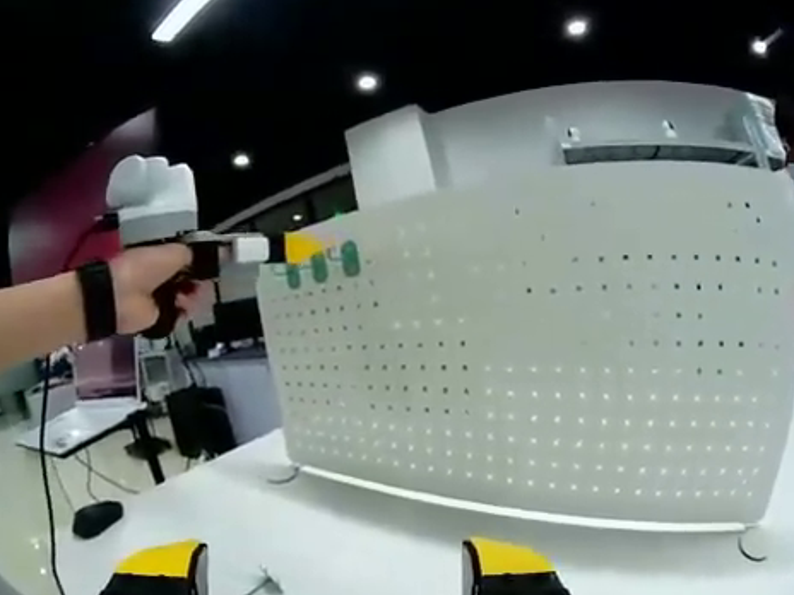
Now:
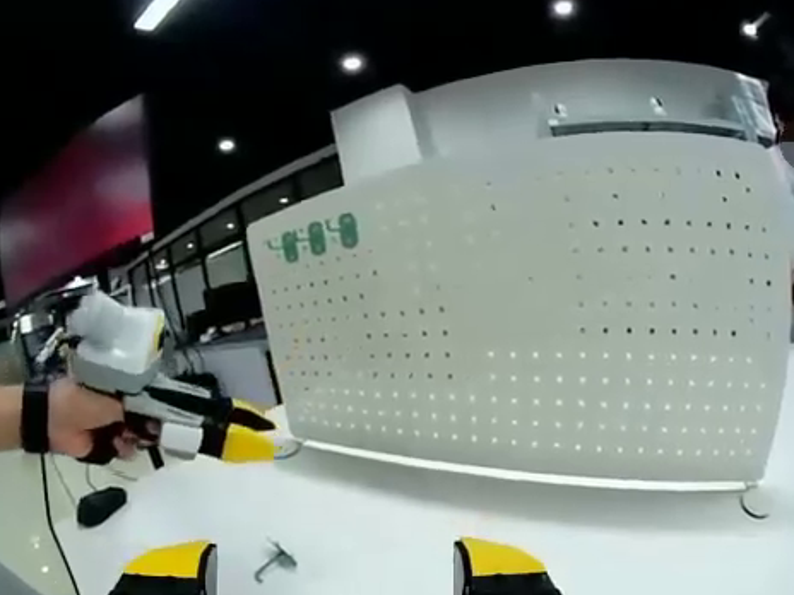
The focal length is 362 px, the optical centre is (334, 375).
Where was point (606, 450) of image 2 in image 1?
[603, 490]
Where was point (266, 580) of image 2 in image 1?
out of view
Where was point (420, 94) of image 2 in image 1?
[434, 115]
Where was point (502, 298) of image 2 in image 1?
[504, 334]
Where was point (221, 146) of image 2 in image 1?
[235, 161]
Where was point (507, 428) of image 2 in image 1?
[503, 465]
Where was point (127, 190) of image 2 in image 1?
hidden
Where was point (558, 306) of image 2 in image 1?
[561, 344]
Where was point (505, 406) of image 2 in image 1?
[502, 443]
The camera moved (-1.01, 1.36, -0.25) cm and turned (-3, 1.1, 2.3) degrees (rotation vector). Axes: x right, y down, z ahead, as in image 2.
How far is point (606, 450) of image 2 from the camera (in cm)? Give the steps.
In image 1: (603, 490)
Lens distortion: too large to triangulate
Estimated depth ~ 30.4 cm
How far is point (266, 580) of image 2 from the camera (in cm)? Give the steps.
In image 1: out of view, so can't triangulate
Estimated depth ~ 30.7 cm
